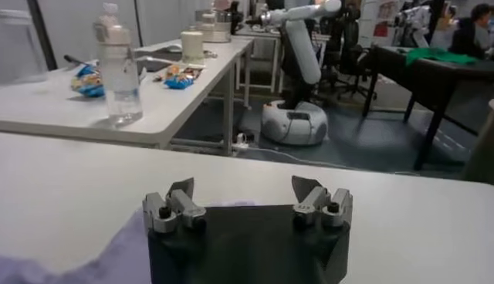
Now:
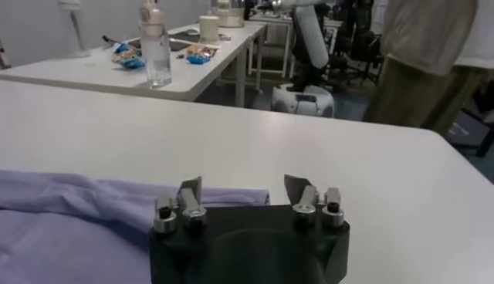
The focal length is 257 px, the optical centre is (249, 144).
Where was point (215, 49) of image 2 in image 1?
[200, 69]
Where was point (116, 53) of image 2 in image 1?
[77, 77]
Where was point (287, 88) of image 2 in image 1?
[278, 105]
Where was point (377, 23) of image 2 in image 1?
[363, 37]
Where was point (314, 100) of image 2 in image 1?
[307, 118]
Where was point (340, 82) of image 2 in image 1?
[330, 96]
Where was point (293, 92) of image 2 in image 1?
[285, 109]
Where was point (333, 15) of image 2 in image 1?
[319, 29]
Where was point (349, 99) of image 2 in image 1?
[340, 114]
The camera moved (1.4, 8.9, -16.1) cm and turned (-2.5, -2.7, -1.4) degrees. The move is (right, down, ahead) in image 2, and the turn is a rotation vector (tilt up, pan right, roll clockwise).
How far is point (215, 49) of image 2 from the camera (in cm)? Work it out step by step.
Same point in image 1: (200, 69)
Lens distortion: small
Without the rotation = (200, 69) rotated by (2.5, 2.7, 1.4) degrees = (214, 56)
Shift in y = 56 − 49 = 7 px, too small to triangulate
Estimated depth ≈ 116.2 cm
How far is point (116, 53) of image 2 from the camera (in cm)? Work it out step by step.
Same point in image 1: (77, 77)
Lens distortion: small
Without the rotation = (77, 77) rotated by (2.5, 2.7, 1.4) degrees = (94, 63)
Shift in x = 94 − 116 = -22 px
Pixels from centre = 94 − 249 = -155 px
Depth = (focal length × move right − pixels from centre × move ahead) ÷ shift = (257 × 1.4 − (-155) × (-16.1)) ÷ (-22) = (359.8 − 2495.5) ÷ (-22) = -2135.7 ÷ (-22) = 97.1 cm
